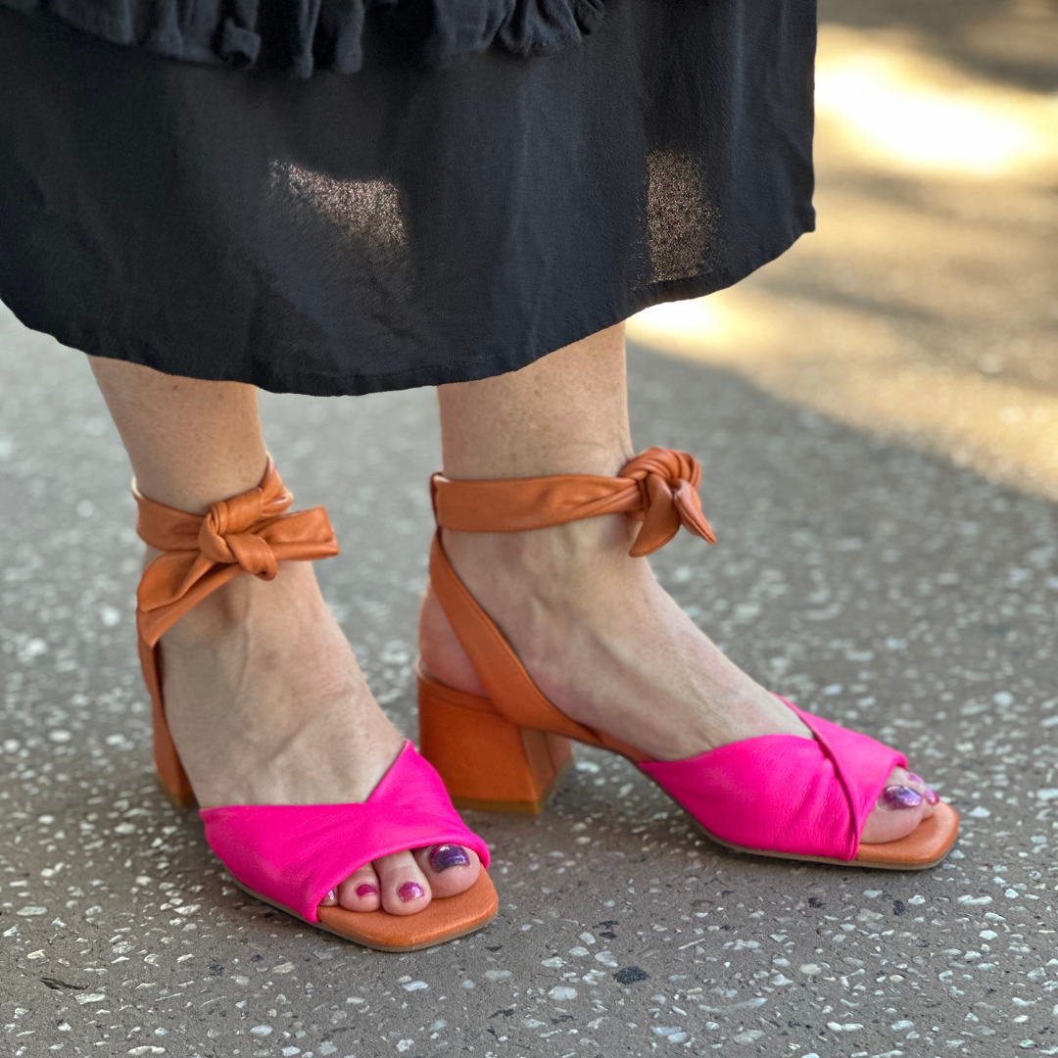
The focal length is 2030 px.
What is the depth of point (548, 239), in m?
0.799
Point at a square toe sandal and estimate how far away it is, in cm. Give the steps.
Pixel: (706, 783)
Endpoints: (432, 554), (923, 868)
Apparent size = √((923 − 432)² + (868 − 554)²) = 583 px
Actual size ≈ 25.5 cm
Distance from the camera = focal length × actual size / apparent size = 2030 × 25.5 / 583 = 88.8 cm
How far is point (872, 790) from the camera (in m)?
0.872
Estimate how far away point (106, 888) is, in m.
0.899
